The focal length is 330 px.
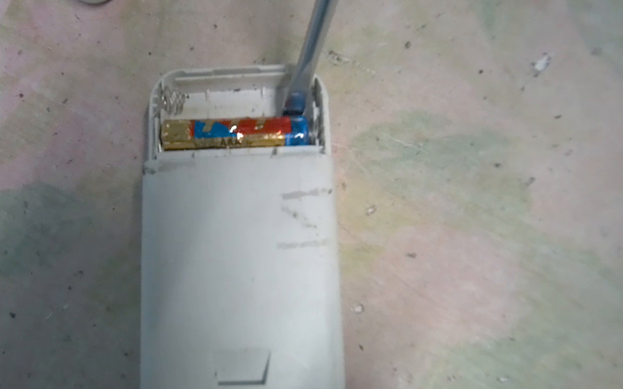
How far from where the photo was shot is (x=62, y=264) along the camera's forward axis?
9.8 centimetres

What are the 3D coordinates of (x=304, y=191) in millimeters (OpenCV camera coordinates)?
(-3, 0, 89)

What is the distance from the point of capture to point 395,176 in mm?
107

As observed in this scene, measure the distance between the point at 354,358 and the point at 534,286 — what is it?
52 millimetres

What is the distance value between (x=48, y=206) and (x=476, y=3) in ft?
0.49

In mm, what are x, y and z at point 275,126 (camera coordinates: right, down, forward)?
(-11, -17, 95)

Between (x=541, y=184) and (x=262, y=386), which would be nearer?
(x=262, y=386)

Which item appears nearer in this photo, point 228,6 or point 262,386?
point 262,386

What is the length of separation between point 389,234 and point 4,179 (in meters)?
0.13

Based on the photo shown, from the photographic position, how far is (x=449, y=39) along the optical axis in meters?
0.11

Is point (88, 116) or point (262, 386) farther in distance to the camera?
point (88, 116)

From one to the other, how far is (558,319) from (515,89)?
0.06 metres

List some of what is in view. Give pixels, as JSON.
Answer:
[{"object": "white remote control", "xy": [238, 265]}]

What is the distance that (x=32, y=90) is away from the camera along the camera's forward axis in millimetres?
107

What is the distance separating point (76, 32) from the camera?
0.11 meters

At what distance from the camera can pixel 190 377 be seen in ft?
0.24

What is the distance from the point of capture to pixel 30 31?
0.360ft

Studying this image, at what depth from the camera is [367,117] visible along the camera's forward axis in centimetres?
10.9
